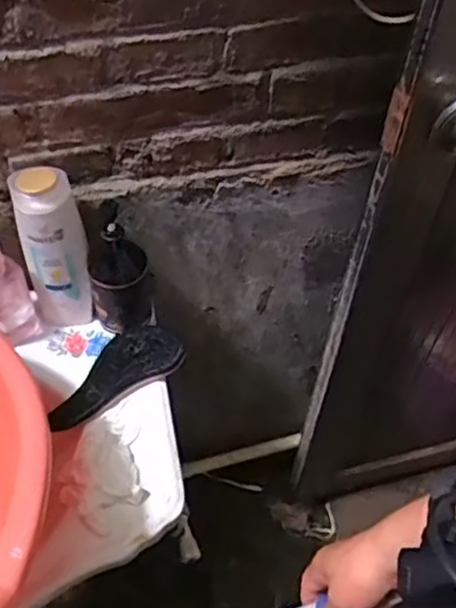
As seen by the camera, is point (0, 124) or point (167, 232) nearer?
point (0, 124)

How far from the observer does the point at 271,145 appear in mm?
750

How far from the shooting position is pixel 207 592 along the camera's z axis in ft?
4.210

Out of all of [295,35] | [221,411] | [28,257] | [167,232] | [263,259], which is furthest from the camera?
[221,411]

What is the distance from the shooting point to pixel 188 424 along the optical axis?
1.276 meters

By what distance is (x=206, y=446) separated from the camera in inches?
52.20

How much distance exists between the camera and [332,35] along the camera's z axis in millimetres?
642

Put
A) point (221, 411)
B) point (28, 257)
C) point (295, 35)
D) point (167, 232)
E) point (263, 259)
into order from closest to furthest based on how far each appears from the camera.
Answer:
point (295, 35)
point (28, 257)
point (167, 232)
point (263, 259)
point (221, 411)

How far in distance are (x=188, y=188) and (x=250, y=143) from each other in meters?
0.093

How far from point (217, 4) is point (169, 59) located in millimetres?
70

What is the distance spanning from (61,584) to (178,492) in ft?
0.470

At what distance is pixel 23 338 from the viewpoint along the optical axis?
82.0 centimetres

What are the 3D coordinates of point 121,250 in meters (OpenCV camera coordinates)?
(-0.123, -0.062, 0.741)

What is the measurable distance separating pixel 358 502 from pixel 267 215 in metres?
0.790

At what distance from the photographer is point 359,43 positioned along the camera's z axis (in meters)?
0.655

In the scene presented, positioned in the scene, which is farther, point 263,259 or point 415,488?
point 415,488

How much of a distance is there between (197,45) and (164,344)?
1.128 ft

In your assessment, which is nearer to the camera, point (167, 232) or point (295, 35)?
point (295, 35)

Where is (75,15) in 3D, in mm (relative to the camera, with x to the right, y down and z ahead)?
(-139, -263, 567)

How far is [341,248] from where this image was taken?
91.1cm

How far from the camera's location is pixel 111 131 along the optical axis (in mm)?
688

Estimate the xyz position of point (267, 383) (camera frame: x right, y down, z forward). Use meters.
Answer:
(0.076, 0.152, 1.260)

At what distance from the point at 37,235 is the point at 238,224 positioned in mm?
263
